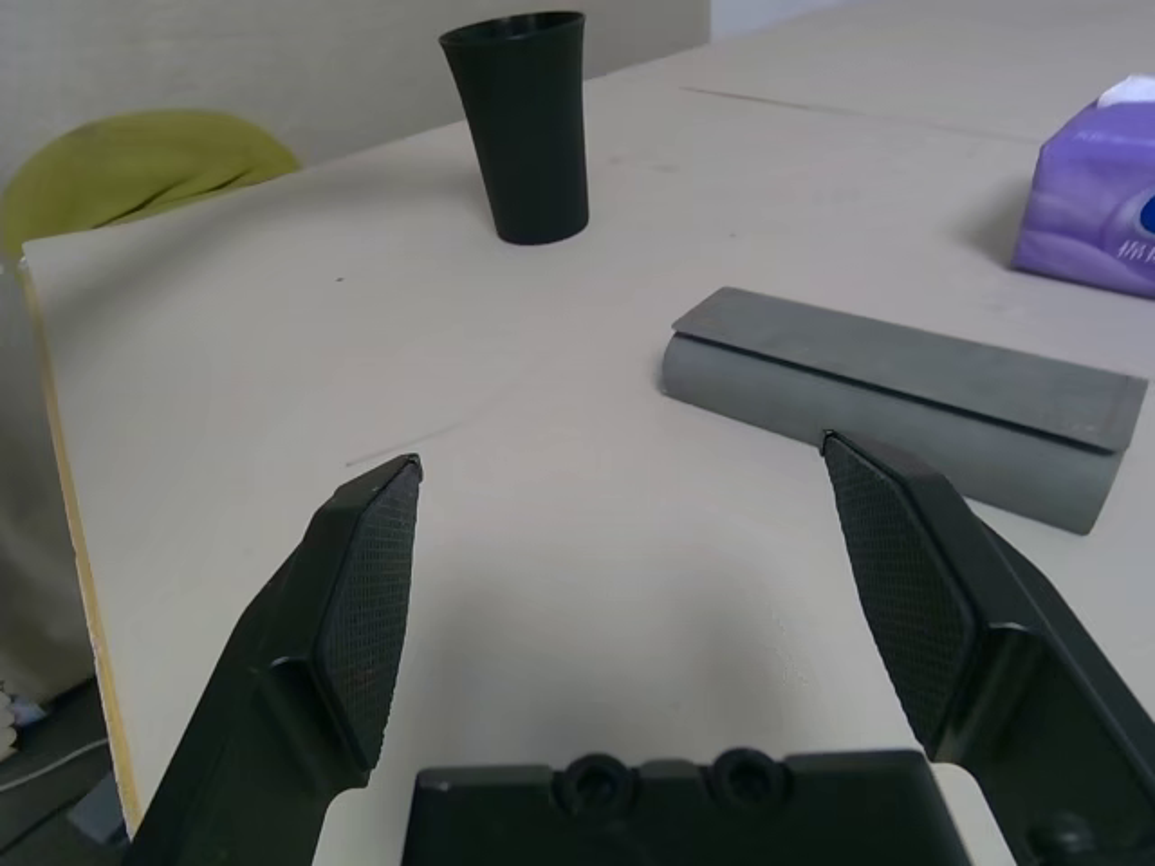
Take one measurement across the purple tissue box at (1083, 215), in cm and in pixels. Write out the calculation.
True span ≈ 7.8 cm
Edge pixels: (1083, 110), (1083, 282)
Span in the image = 282 − 110 = 172 px
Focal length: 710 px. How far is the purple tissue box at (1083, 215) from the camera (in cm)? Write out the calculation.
Distance from the camera = focal length × true span ÷ span in the image = 710 × 7.8 ÷ 172 = 32.2 cm
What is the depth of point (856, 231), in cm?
40.6
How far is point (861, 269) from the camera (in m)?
0.370
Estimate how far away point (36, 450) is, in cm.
103.9
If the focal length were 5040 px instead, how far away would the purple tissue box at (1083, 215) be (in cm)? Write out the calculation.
Distance from the camera = focal length × true span ÷ span in the image = 5040 × 7.8 ÷ 172 = 228.6 cm
